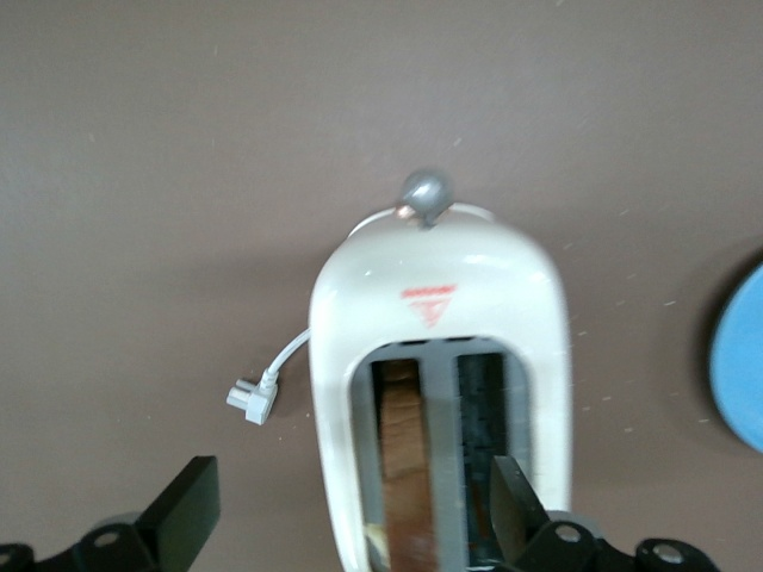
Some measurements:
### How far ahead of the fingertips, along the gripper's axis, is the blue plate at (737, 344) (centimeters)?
20.0

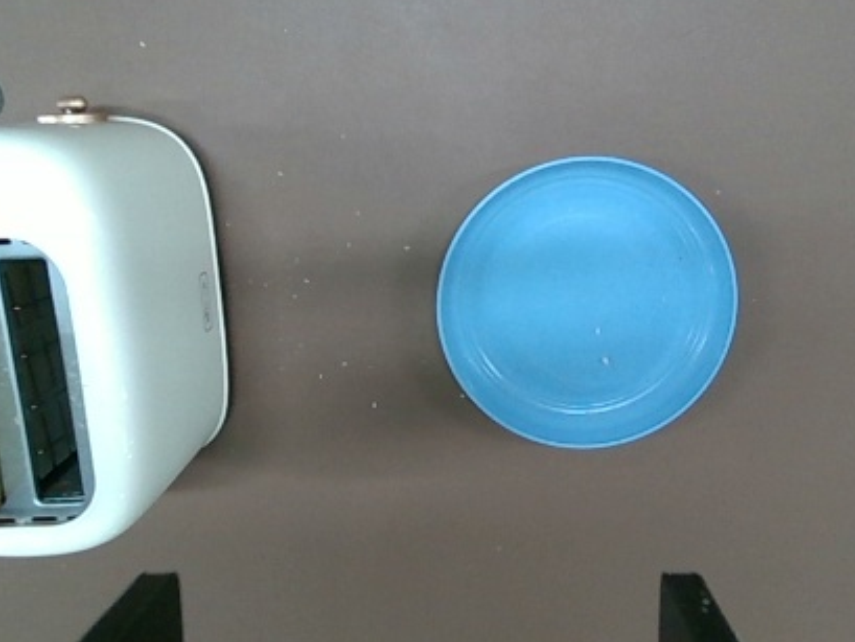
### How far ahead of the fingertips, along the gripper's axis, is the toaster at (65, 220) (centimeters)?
23.0

